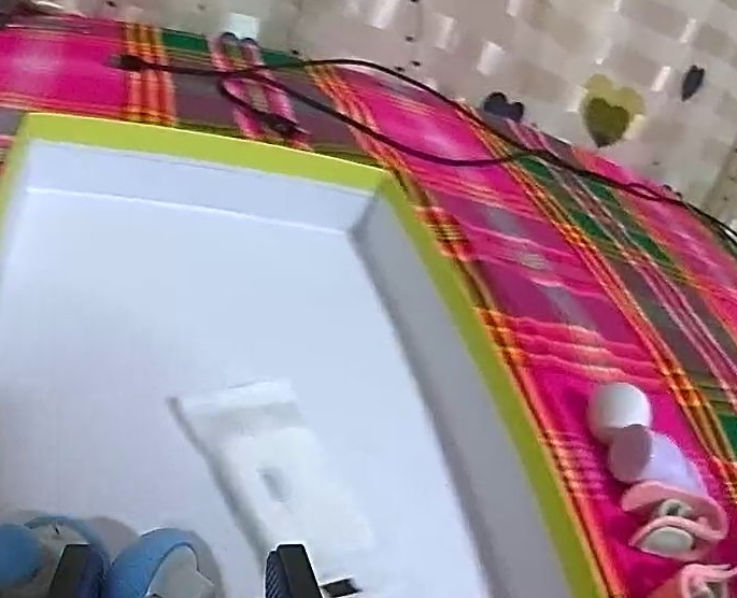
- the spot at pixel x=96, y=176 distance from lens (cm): 24
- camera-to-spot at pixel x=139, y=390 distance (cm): 18
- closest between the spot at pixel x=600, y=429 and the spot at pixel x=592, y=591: spot at pixel x=592, y=591
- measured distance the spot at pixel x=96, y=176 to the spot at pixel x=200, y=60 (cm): 23
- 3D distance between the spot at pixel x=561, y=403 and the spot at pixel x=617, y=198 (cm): 35
